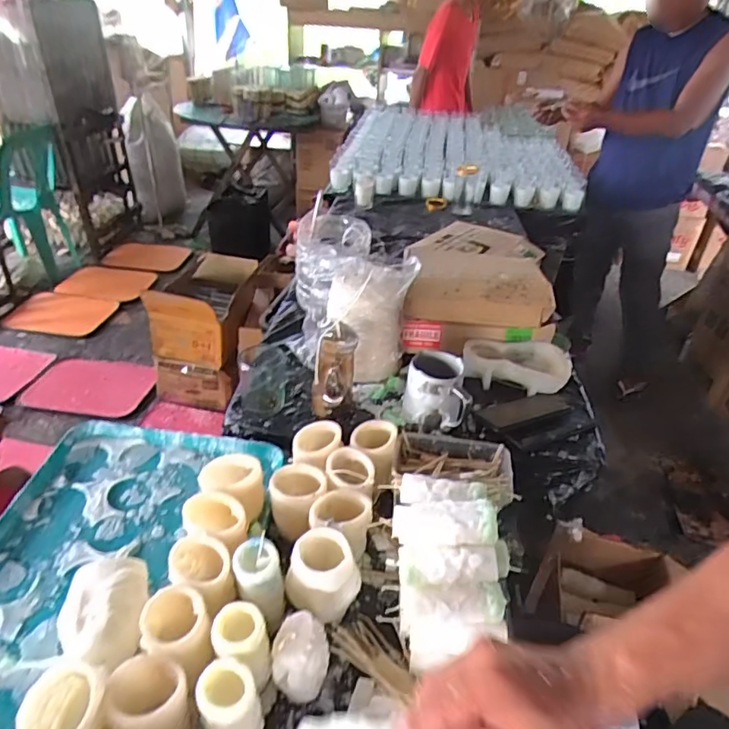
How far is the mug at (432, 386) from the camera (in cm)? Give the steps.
Edges: (441, 351), (441, 431)
Real size ~ 12.5 cm
Size in pixels = 431 - 351 = 80 px
Focal length ~ 530 px
Distance = focal length * real size / size in pixels = 530 * 12.5 / 80 = 82.8 cm
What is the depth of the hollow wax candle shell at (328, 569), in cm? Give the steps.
Edges: (323, 527), (323, 623)
Real size ~ 11.2 cm
Size in pixels = 623 - 527 = 96 px
Distance = focal length * real size / size in pixels = 530 * 11.2 / 96 = 61.8 cm
